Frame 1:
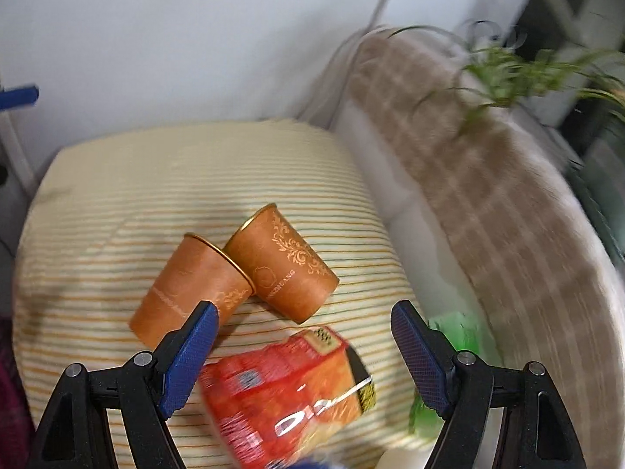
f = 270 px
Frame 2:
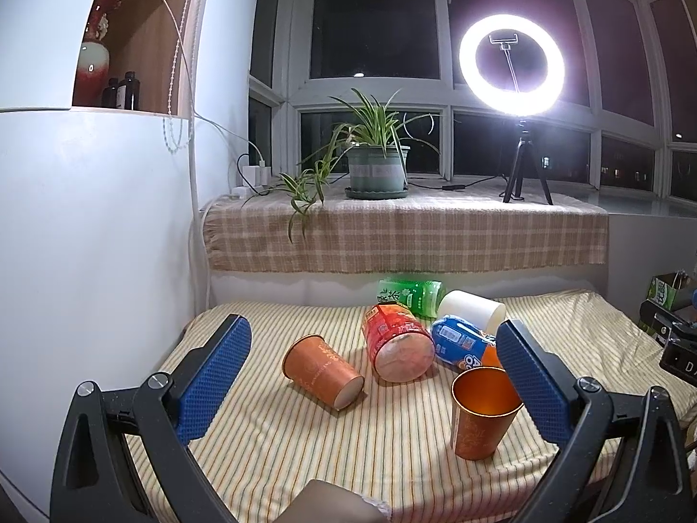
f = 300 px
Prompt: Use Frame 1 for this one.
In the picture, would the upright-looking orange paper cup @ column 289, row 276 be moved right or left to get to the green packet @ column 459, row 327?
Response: Right.

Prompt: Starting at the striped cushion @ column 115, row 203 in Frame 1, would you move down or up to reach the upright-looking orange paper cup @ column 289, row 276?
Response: Down.

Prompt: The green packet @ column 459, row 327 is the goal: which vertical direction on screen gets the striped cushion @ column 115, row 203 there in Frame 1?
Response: Down.

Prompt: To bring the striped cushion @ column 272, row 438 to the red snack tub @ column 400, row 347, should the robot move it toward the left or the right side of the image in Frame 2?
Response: Right.

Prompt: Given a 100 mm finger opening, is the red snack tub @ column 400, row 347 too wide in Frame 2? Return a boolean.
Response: False

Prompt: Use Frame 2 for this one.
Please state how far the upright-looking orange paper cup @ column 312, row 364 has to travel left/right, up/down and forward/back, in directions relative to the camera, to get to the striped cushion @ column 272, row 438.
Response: 40 mm to the left, 72 mm down, 61 mm back.

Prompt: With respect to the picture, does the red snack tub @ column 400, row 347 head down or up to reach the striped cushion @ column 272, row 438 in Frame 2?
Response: Down.

